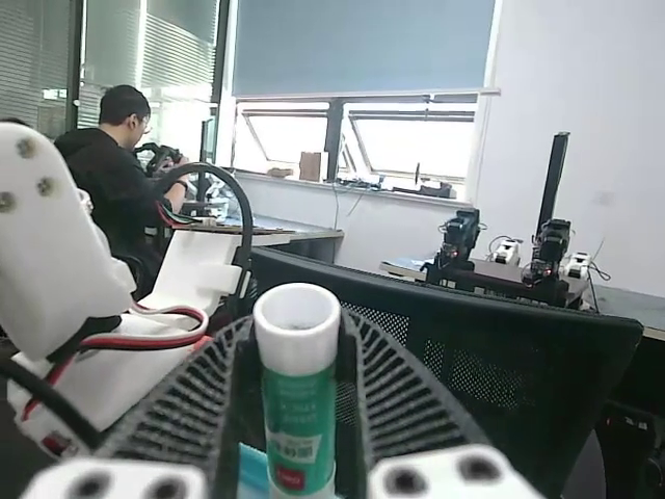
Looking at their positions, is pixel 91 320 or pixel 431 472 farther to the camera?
pixel 91 320

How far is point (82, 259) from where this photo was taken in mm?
125

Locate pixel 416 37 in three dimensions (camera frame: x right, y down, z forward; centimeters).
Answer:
(45.3, -104.5, 240.7)

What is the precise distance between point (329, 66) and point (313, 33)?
0.241 m

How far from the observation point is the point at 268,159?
9.758 feet

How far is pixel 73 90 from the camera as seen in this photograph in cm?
273.6

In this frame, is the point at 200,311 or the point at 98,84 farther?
the point at 98,84

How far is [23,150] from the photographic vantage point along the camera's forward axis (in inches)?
4.33

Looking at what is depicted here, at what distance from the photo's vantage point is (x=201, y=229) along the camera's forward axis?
0.616 feet

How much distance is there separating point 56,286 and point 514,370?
42.8cm

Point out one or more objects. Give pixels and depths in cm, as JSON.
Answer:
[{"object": "glue stick", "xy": [298, 395], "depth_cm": 12.0}]

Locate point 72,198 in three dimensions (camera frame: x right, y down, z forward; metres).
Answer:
(-0.065, -0.012, 0.120)

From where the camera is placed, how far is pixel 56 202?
11.7cm

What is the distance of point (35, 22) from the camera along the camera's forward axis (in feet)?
8.401

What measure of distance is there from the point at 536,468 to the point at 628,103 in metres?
1.938

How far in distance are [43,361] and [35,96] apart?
304.3 cm

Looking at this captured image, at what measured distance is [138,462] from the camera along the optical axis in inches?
3.03

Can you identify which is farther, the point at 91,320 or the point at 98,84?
the point at 98,84
